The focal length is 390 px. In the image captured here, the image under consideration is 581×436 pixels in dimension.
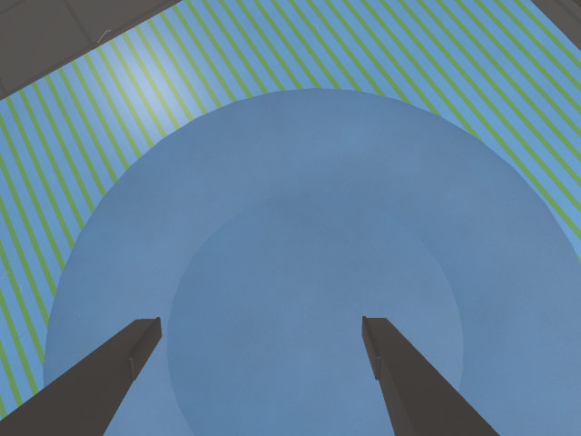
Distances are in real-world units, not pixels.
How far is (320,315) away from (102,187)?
0.435 feet

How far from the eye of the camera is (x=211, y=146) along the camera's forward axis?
0.194 metres

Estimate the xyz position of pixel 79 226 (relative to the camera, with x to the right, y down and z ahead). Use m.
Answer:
(-0.110, 0.004, 0.205)

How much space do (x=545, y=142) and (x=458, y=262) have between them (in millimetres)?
79

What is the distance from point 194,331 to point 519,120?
0.191 metres

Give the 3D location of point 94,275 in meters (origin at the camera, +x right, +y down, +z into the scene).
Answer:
(-0.090, 0.027, 0.182)

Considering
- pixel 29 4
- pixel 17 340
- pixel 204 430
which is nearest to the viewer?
pixel 204 430

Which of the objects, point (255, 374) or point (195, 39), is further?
point (195, 39)

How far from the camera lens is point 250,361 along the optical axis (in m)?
0.177

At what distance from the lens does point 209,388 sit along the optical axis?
0.576ft

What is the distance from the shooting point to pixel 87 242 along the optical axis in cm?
18.4

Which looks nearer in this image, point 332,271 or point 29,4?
point 332,271

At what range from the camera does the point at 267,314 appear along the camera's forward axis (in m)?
0.181

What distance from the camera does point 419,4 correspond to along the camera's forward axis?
0.222 metres

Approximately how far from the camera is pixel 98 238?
7.28 inches

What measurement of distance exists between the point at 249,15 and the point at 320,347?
18.7 cm

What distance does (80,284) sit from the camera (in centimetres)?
18.0

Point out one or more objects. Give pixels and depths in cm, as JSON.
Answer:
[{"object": "plate", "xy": [315, 253], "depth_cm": 18.7}]
